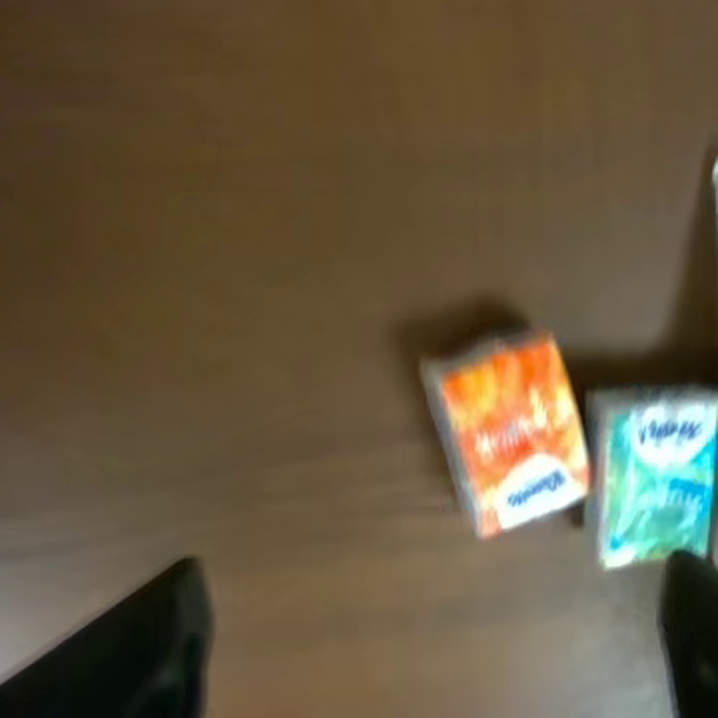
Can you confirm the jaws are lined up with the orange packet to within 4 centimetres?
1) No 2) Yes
1
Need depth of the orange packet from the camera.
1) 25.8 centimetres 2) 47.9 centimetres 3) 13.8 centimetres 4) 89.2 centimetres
1
